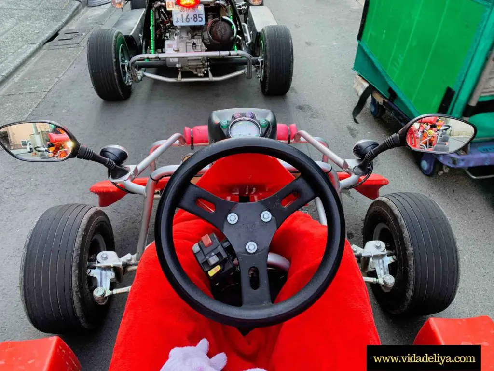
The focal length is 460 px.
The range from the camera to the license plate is 2.72 metres.
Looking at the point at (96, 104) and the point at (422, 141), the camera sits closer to the point at (422, 141).
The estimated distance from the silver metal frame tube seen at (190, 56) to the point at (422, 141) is 1.59 metres.
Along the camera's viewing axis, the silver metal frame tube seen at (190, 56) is 2.59 metres out.
